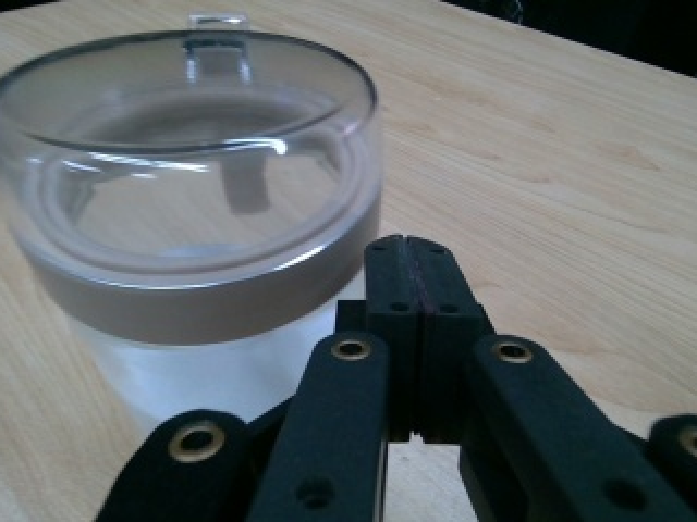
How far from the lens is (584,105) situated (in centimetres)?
33.7

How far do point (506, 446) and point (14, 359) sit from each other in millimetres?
182

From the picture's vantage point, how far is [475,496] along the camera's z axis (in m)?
0.073

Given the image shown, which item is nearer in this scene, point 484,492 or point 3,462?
point 484,492

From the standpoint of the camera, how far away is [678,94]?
35.8cm

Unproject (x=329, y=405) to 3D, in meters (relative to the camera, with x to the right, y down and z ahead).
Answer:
(-0.002, 0.019, 0.061)

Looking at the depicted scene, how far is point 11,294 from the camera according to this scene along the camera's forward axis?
0.642 ft

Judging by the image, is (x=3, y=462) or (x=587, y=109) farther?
(x=587, y=109)

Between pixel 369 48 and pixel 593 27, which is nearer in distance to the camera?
pixel 369 48

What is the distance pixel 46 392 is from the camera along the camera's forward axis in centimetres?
16.5

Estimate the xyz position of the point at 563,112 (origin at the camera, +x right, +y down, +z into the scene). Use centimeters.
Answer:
(15.2, -10.6, 32.8)

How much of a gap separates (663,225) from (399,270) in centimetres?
21.6

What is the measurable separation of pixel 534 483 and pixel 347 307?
4.8 cm

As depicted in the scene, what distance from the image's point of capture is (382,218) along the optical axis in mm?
239

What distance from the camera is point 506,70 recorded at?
1.228 feet

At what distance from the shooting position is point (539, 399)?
61 millimetres

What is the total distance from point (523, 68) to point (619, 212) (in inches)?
7.22

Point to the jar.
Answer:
(181, 185)
